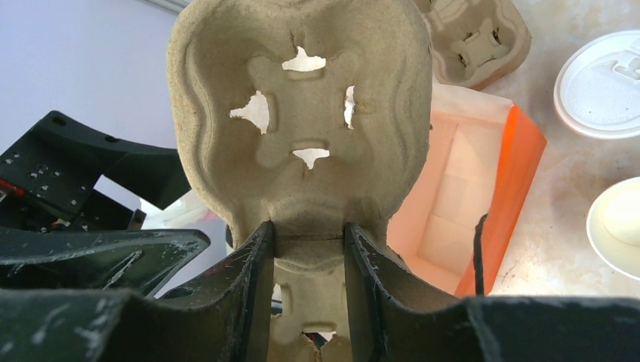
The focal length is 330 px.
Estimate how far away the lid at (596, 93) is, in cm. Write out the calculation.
Physical span ≈ 8.4 cm
Edges: (596, 39), (596, 137)
Apparent span = 137 - 39 = 98 px
Depth = focal length × physical span / apparent span = 330 × 8.4 / 98 = 28.3 cm
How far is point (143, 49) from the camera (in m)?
0.763
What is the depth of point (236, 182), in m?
0.147
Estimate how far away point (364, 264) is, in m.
0.094
